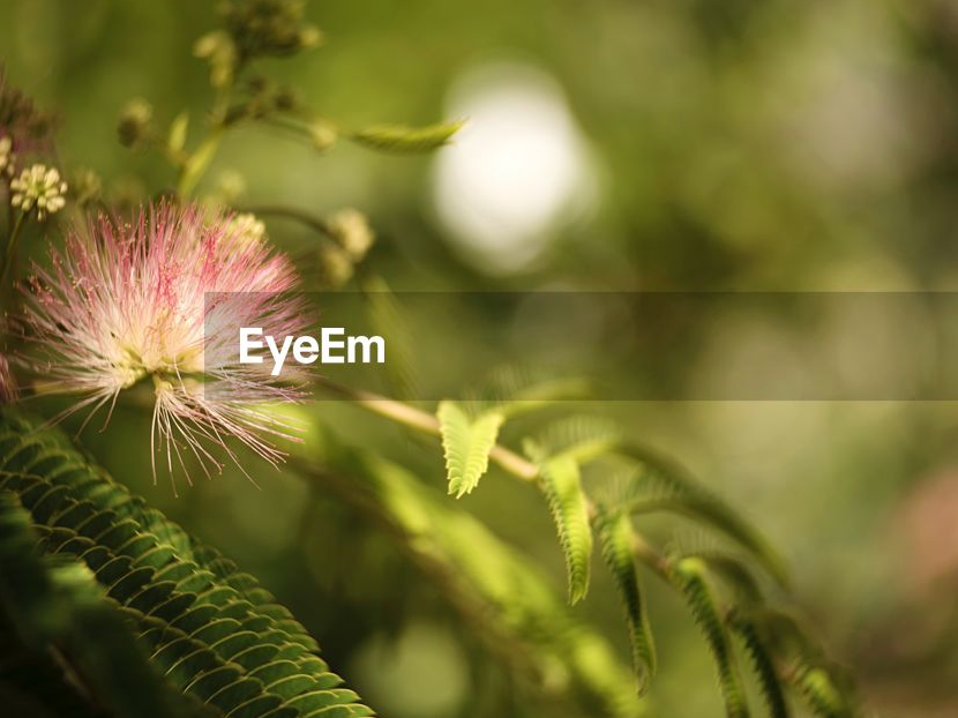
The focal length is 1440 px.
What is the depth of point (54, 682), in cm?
18.4
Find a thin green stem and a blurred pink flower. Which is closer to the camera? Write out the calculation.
Thin green stem: pixel (495, 455), depth ≈ 24.2 cm
Blurred pink flower: pixel (169, 327), depth ≈ 21.9 cm
Depths: 21.9 < 24.2
Closer to the camera: blurred pink flower
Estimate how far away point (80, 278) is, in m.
0.217
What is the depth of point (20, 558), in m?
0.181
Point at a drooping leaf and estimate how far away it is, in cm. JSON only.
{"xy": [487, 590], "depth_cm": 28.3}
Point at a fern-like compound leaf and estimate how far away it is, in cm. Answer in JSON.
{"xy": [720, 655], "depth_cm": 22.8}
